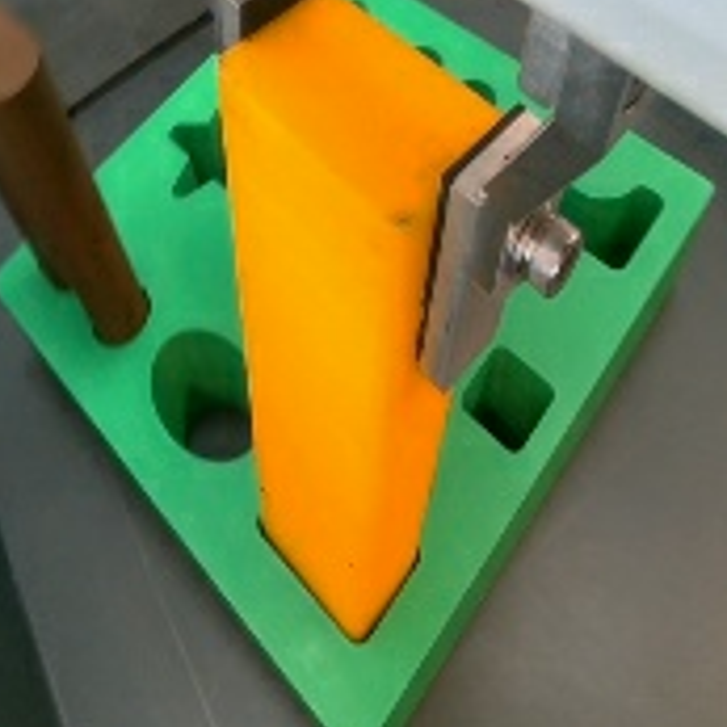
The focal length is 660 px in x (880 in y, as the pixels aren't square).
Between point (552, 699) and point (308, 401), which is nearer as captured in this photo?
point (308, 401)

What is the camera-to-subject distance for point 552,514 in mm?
285

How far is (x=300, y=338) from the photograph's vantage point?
149 millimetres

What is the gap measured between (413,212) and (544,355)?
0.542 ft

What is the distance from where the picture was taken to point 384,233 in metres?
0.11

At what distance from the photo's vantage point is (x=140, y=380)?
26.7 cm

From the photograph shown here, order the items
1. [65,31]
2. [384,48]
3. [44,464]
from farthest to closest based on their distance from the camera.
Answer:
[65,31], [44,464], [384,48]

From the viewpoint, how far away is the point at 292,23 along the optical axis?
0.13 m

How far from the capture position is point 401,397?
0.14 m

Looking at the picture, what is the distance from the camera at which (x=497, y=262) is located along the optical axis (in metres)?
0.11

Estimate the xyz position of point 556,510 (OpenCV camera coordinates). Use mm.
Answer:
(82, 47, 286)

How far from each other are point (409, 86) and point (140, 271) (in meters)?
0.20

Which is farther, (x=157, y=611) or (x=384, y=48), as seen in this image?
(x=157, y=611)

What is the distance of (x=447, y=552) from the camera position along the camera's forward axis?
231mm

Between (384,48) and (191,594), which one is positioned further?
(191,594)

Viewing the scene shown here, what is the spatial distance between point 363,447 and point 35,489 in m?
0.22

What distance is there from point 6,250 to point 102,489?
5.58 inches

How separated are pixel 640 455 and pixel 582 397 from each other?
5.9 cm

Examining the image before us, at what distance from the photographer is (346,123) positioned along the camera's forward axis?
0.390ft

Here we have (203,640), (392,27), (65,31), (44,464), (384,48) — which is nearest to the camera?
(384,48)

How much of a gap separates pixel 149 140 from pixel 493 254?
0.26 m

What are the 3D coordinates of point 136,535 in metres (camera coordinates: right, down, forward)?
(-0.103, 0.059, 0.290)

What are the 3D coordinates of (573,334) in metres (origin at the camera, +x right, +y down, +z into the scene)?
(0.082, -0.009, 0.265)
